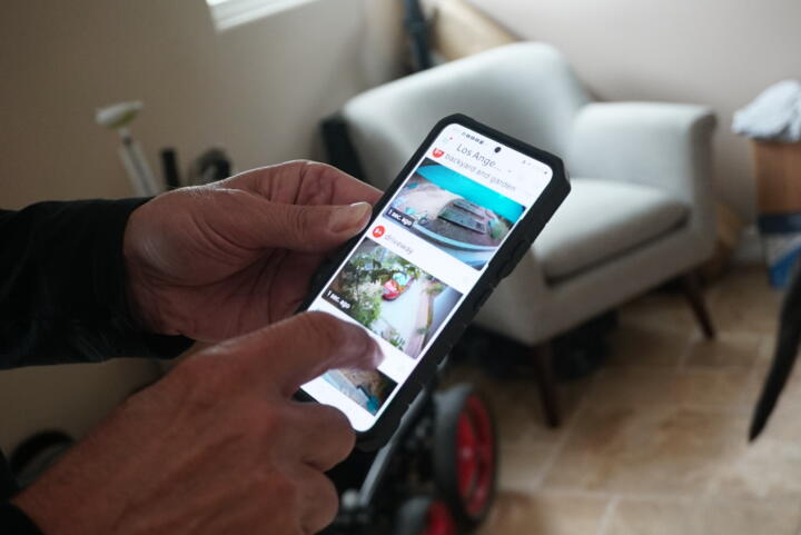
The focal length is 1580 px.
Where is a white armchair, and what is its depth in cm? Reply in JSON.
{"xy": [603, 207], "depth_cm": 422.8}
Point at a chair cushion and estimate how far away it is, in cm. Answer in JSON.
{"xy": [604, 225], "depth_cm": 416.5}
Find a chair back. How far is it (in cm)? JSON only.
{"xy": [472, 91], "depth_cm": 423.1}
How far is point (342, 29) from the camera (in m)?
4.84
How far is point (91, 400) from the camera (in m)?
3.73
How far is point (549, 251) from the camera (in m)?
4.11
